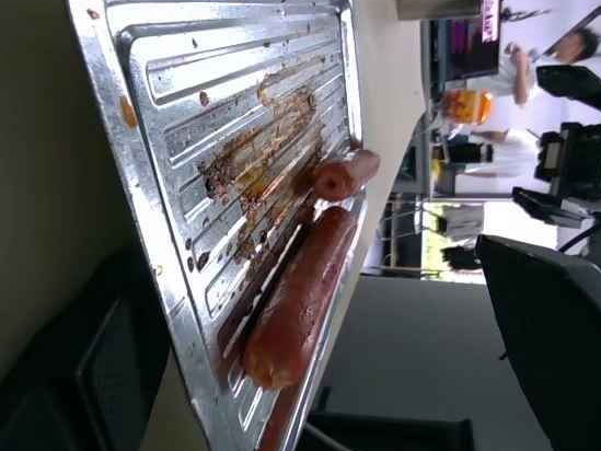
1. Give me the depth of pixel (343, 221). Reply in plain English.
From where the picture was taken, pixel (343, 221) is about 169 millimetres away.
2. Which object, pixel (19, 157) or pixel (218, 258), has more distance to the camera? Reply in plain English.
From the camera's viewpoint, the farther of pixel (19, 157) and pixel (218, 258) is pixel (218, 258).
3. the depth at pixel (69, 250)? Reply in plain English.
From the lens, pixel (69, 250) is about 72 millimetres away.
4. How far does pixel (227, 140) lie from the point of view of this shot? Reply in plain English.
The camera is separated from pixel (227, 140) by 111 millimetres.
5. Estimate the camera's range to pixel (569, 295). Reply in plain English.
The distance from the camera to pixel (569, 295) comes out to 67 millimetres.
6. Looking at this photo, what's the depth of pixel (18, 256)? Reply in plain English.
The distance from the camera to pixel (18, 256) is 66 millimetres.
